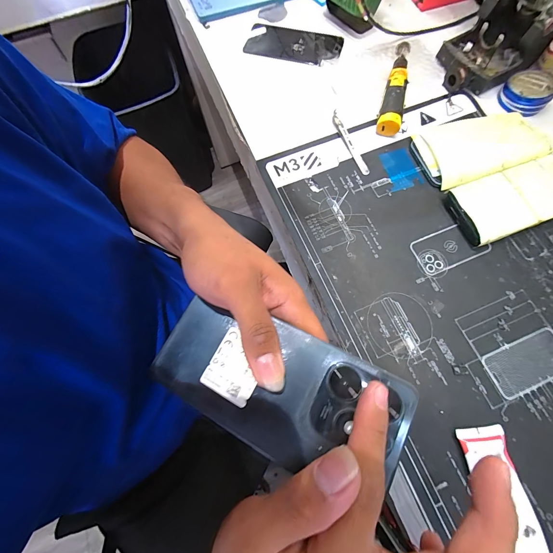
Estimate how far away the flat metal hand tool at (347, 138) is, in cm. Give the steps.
Opposite edges: (333, 114), (367, 175)
Actual size parallel to the image plane ~ 9.8 cm
Apparent size = sqrt((367 - 333)**2 + (175 - 114)**2) = 70 px
Focal length ~ 280 px
Distance = focal length * actual size / apparent size = 280 * 9.8 / 70 = 39.2 cm
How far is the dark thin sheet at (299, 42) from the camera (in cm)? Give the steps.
Opposite edges: (248, 38), (340, 53)
Actual size parallel to the image plane ~ 15.4 cm
Apparent size = sqrt((340 - 248)**2 + (53 - 38)**2) = 93 px
Distance = focal length * actual size / apparent size = 280 * 15.4 / 93 = 46.4 cm
